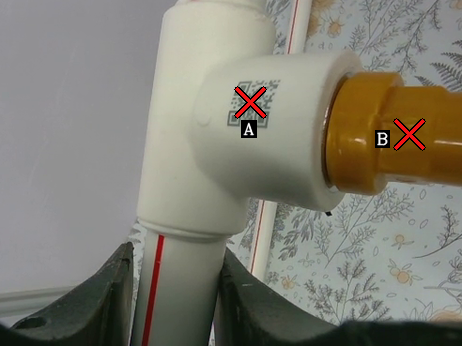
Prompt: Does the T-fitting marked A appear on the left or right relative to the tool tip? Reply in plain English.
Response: My answer: right.

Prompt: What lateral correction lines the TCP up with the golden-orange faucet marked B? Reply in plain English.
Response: Looks like 4.8cm to the right.

